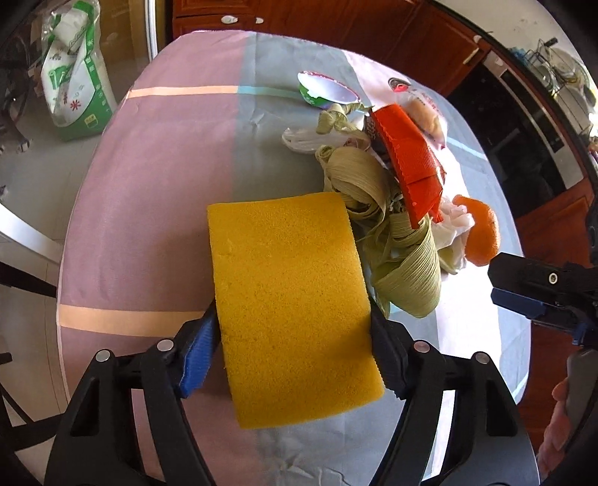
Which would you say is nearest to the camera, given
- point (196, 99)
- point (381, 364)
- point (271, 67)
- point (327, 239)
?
point (381, 364)

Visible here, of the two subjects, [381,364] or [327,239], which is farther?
[327,239]

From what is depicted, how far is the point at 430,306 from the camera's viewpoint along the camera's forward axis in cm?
11.6

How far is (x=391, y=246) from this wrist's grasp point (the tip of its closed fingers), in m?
0.07

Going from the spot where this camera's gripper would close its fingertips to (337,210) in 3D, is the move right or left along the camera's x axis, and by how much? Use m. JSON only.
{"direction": "right", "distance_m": 0.023}

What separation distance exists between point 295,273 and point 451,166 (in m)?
0.28

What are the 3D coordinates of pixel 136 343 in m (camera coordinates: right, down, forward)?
(-0.089, 0.057, 0.100)

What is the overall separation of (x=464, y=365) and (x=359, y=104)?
192mm

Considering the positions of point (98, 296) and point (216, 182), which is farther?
point (216, 182)

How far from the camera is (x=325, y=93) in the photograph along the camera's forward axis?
0.19m

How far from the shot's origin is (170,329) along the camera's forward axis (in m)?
0.11

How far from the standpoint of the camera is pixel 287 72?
0.21 meters

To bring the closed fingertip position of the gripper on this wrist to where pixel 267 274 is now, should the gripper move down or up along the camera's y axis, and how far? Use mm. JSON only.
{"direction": "up", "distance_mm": 21}

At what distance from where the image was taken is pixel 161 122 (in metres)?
0.15

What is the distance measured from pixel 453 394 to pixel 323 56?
434mm

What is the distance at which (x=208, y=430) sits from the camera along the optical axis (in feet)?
0.30

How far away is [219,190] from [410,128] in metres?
0.12

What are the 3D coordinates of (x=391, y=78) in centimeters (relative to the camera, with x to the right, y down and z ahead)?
(16.6, -27.5, 28.6)

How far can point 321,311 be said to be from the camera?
9.7cm

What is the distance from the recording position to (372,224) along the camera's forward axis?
140 millimetres

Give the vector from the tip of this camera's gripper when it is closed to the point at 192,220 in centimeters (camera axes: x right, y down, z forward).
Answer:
(-6.2, -4.8, 0.2)

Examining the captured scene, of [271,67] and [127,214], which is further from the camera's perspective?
[271,67]

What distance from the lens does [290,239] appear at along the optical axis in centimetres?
10.6

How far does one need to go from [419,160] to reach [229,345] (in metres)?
0.12

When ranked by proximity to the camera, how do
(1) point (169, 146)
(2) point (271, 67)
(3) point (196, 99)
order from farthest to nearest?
1. (2) point (271, 67)
2. (3) point (196, 99)
3. (1) point (169, 146)

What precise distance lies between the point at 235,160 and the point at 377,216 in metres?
0.10

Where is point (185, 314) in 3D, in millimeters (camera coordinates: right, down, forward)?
(-60, 40, 114)
